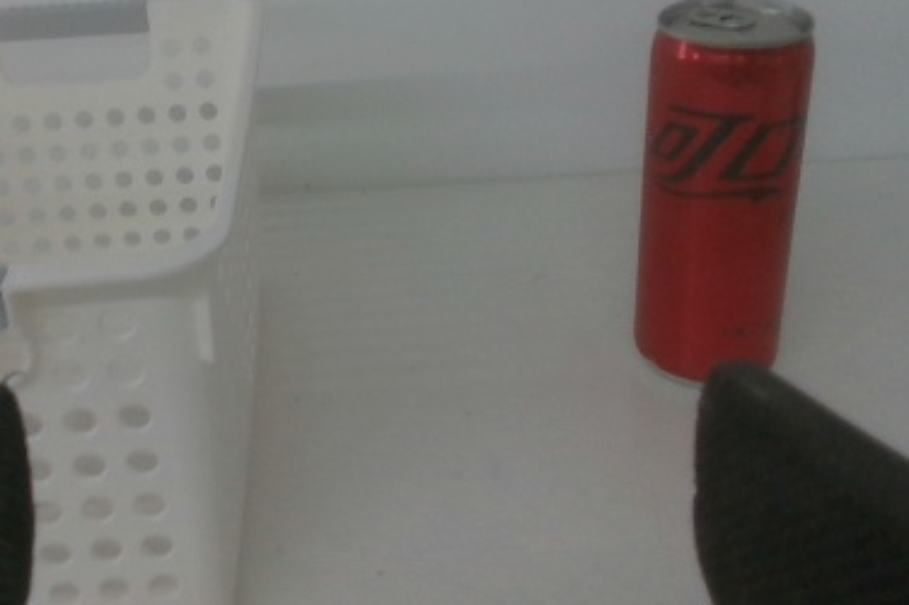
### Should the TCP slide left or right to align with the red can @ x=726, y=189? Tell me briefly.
Right, judging by the image.

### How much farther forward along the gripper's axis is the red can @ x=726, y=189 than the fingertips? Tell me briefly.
Around 10.3 inches forward.

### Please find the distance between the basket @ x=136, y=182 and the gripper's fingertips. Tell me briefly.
About 17.1 inches.

